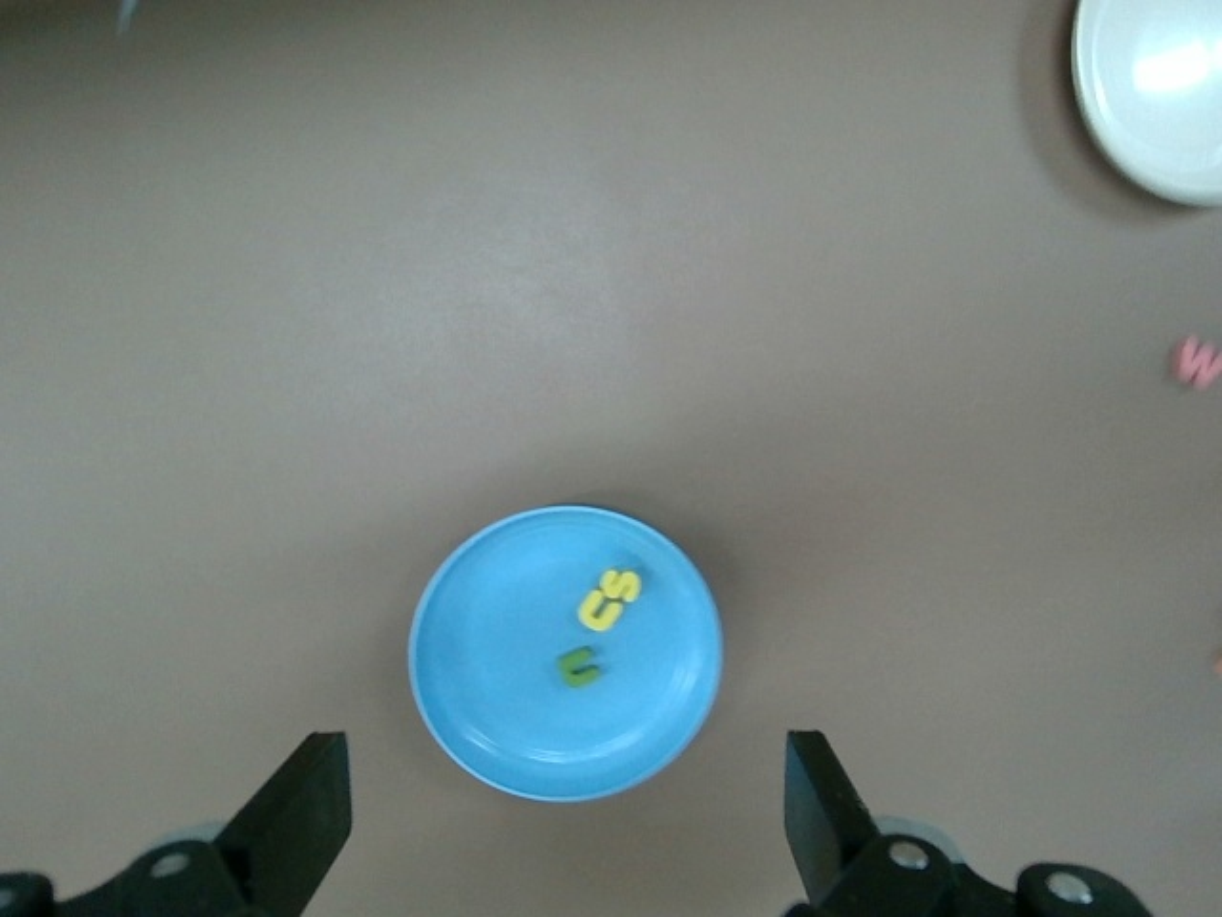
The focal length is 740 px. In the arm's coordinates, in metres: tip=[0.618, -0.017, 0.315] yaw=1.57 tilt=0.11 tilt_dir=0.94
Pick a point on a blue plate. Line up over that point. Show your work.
Blue plate: pixel (537, 734)
Where the gripper would land: (558, 488)
Gap right in the image ~ -0.019 m
Gap up in the image ~ -0.165 m
Image right, in the arm's axes = (cos(yaw), sin(yaw)) = (cos(1.57), sin(1.57)) = (0.001, 1.000)
Image up, in the arm's axes = (-sin(yaw), cos(yaw)) = (-1.000, 0.001)
Move = gap right * image right + gap up * image up = -0.019 * (0.001, 1.000) + (-0.165) * (-1.000, 0.001) = (0.165, -0.019) m
New position = tip + move = (0.618, -0.017) + (0.165, -0.019) = (0.783, -0.036) m
Length of the move = sqrt(0.165**2 + (-0.019)**2) = 0.166 m
Already lined up (within 0.02 m)? 0.166 >= 0.02, so no
